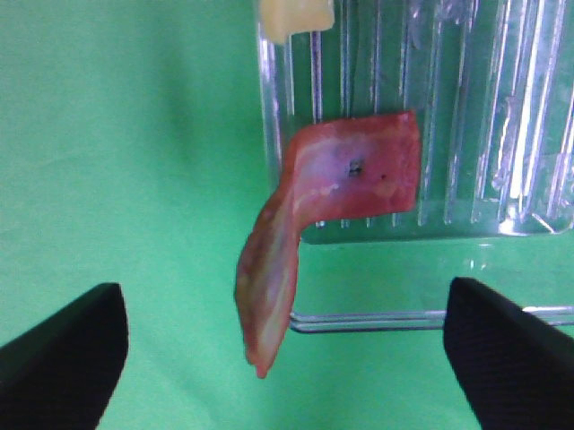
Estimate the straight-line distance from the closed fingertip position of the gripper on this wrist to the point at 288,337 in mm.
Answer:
106

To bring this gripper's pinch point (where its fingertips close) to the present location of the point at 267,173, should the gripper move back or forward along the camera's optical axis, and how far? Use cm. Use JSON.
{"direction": "forward", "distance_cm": 6.4}

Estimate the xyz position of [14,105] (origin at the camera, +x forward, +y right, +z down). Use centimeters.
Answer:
(17.4, -10.5, -3.5)

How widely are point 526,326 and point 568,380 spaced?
0.057 ft

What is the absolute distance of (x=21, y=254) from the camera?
7.90 inches

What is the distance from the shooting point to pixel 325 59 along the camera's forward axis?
16.5cm

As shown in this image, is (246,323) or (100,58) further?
(100,58)

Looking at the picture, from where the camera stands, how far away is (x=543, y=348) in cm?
8.3

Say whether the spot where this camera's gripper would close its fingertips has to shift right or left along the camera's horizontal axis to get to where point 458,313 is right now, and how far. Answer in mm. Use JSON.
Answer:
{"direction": "right", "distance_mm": 44}

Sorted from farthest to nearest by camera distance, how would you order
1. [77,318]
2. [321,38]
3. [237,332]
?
1. [237,332]
2. [321,38]
3. [77,318]

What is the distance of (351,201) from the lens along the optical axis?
18.3 cm

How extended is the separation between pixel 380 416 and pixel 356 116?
0.546 feet

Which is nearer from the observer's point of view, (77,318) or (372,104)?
(77,318)

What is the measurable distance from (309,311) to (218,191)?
7.5 centimetres

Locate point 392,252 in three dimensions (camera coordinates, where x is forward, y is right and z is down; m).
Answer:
(0.200, 0.048, 0.026)

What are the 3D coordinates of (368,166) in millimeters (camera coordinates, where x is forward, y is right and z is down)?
(178, 33, -12)

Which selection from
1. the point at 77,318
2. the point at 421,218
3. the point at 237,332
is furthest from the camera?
the point at 237,332

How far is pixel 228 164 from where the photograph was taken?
0.18 metres

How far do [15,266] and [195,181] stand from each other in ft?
0.31

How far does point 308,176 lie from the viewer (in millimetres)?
173

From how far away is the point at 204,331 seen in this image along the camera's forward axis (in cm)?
21.8

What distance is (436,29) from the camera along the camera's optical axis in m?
0.16

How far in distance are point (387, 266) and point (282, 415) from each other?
105 millimetres

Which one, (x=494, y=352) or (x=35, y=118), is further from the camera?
(x=35, y=118)

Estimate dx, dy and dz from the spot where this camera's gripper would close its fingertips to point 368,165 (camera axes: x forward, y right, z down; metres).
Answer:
(0.057, 0.033, -0.044)

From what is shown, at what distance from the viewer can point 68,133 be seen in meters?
0.18

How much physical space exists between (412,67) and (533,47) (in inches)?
1.73
